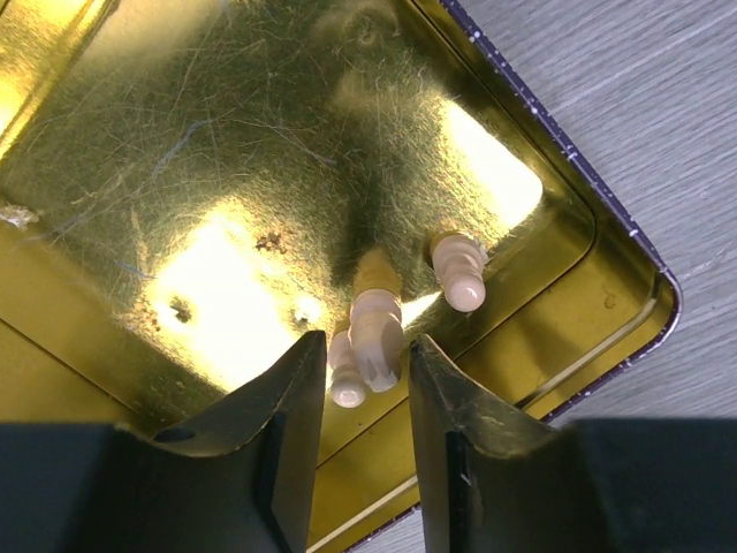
| pixel (635, 342) distance from lens | 0.117 m |
| pixel (35, 58) range from camera | 0.139 m |
| pixel (691, 297) range from camera | 0.168 m |
| pixel (403, 204) depth | 0.155 m |
